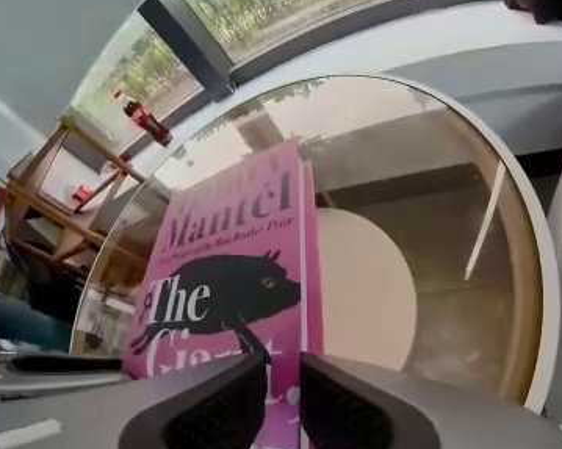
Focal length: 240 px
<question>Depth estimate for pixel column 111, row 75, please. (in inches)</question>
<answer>about 31.0 in</answer>
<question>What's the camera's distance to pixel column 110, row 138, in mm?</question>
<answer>about 1101 mm</answer>
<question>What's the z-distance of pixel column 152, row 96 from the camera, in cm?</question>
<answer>about 87.4 cm</answer>
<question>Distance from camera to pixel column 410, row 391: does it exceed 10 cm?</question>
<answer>no</answer>
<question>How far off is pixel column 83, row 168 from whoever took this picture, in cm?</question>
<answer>about 104.6 cm</answer>
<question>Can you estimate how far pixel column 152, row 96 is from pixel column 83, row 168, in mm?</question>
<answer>about 592 mm</answer>
